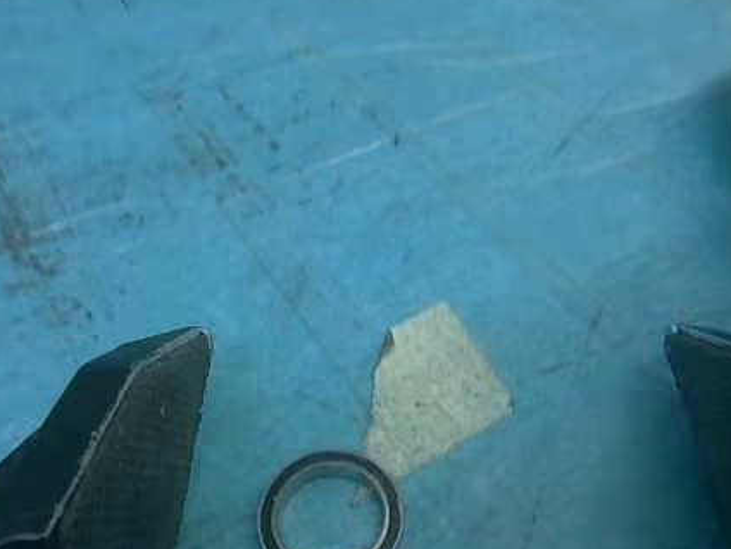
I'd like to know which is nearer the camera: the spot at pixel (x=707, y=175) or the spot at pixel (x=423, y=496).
The spot at pixel (x=423, y=496)
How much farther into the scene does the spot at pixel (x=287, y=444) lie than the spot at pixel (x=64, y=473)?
~1.7 inches
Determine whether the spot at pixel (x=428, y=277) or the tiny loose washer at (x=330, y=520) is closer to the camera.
The tiny loose washer at (x=330, y=520)
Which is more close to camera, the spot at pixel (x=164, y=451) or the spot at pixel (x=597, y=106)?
The spot at pixel (x=164, y=451)
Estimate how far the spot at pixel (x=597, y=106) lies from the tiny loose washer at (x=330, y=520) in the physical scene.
~4.6 inches
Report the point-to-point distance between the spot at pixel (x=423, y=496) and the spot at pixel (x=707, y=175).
~3.8 inches
